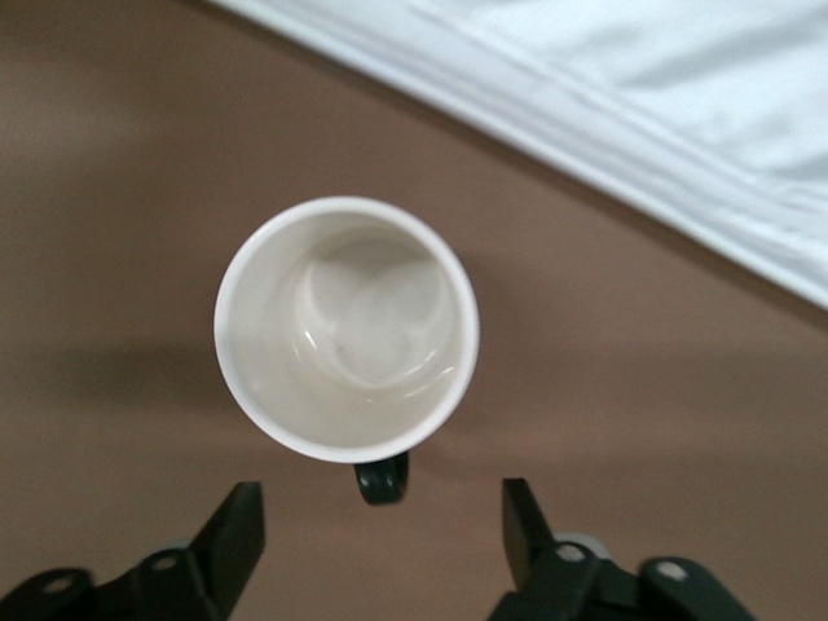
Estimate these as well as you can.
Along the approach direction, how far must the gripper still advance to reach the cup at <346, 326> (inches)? 3.6 inches
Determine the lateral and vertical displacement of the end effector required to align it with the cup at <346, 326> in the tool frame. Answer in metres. 0.024 metres to the left and 0.042 metres up
